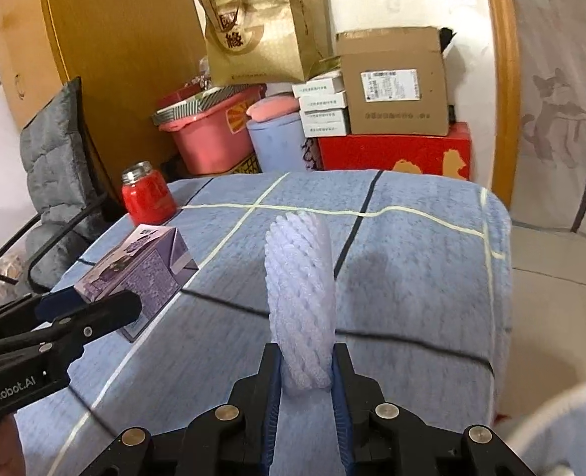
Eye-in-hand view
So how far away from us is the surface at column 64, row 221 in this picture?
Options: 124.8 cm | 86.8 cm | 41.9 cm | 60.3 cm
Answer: 60.3 cm
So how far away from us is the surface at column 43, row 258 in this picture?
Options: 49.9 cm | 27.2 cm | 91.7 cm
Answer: 49.9 cm
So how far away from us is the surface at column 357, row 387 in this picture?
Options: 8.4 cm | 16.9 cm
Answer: 8.4 cm
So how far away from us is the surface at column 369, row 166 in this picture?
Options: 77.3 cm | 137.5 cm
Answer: 77.3 cm
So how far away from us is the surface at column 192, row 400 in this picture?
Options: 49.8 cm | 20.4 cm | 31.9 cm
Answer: 20.4 cm
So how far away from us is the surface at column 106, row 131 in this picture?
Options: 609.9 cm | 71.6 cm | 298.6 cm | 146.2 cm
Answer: 71.6 cm
